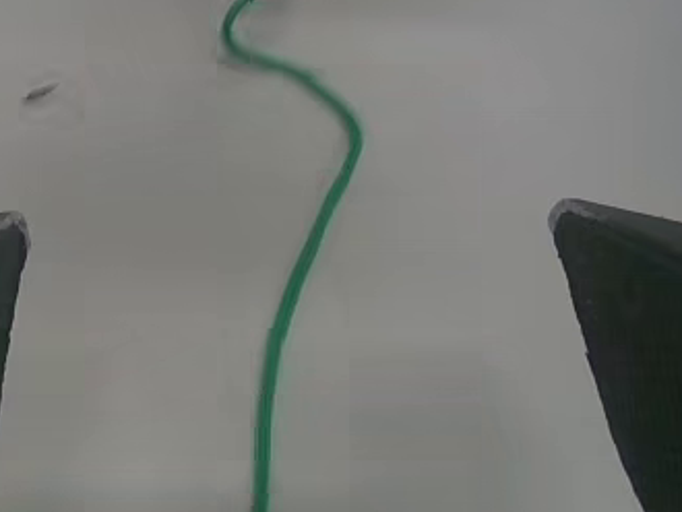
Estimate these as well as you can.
Quick one: the spot at pixel <259, 356> nearer the lens than the spot at pixel <678, 265>? True or false? Answer: False
whether the spot at pixel <238, 411> is farther from the viewer than the spot at pixel <639, 230>
True or false? Answer: True
Which object, the spot at pixel <271, 77> or the spot at pixel <608, 341>, has more distance to the camera? Reply in plain English. Answer: My answer is the spot at pixel <271, 77>.
